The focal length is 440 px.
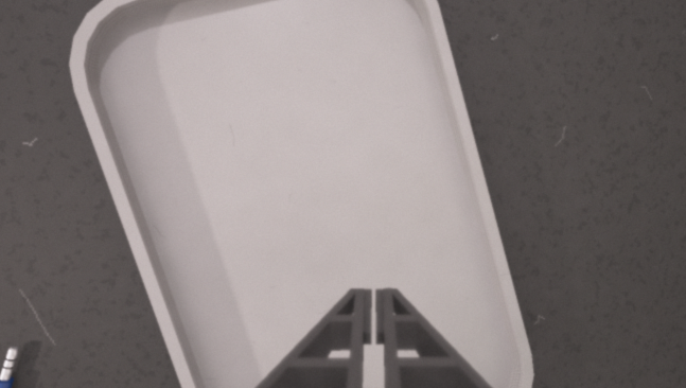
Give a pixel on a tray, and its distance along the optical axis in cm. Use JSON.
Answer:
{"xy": [296, 169], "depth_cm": 20.8}

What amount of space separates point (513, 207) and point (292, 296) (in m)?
0.121

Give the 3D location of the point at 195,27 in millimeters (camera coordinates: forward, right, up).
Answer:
(202, -64, 73)

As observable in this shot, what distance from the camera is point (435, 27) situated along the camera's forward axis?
0.201m

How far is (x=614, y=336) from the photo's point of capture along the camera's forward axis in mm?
233

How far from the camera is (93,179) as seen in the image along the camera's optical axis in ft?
0.664

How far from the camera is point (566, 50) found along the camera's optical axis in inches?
8.83

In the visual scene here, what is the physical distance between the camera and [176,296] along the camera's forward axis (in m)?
0.205

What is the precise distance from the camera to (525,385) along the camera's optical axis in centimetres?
21.2

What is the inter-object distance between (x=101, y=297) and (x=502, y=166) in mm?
199

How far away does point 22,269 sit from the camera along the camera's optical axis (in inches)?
7.90

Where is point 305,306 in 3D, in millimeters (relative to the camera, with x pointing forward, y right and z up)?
(211, -17, -54)

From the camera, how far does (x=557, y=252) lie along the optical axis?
22.8 centimetres
